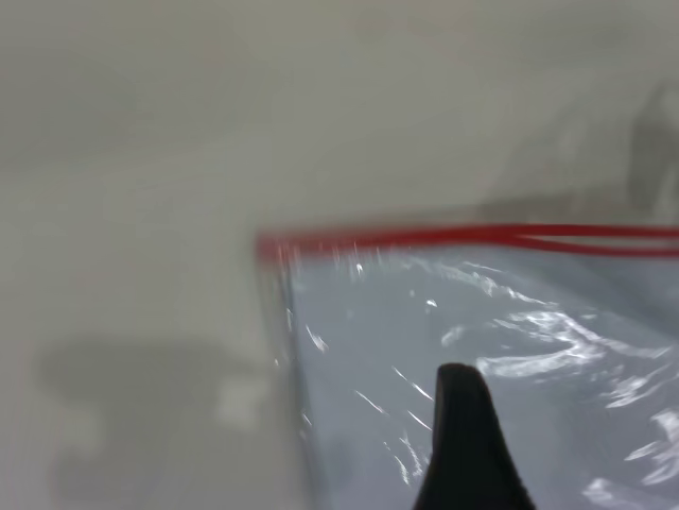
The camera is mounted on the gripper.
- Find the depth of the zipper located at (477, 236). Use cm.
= 42
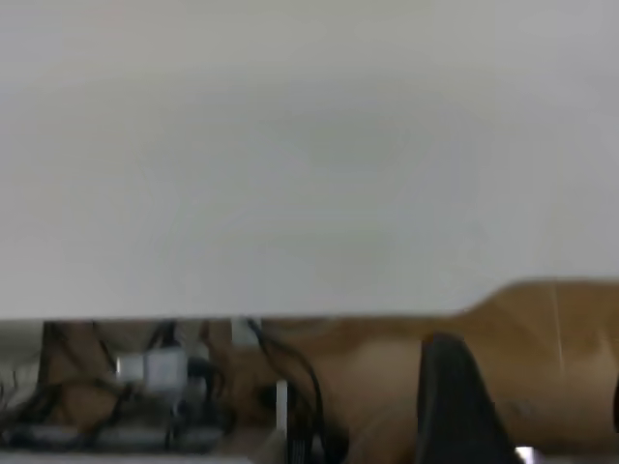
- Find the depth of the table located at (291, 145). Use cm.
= 46
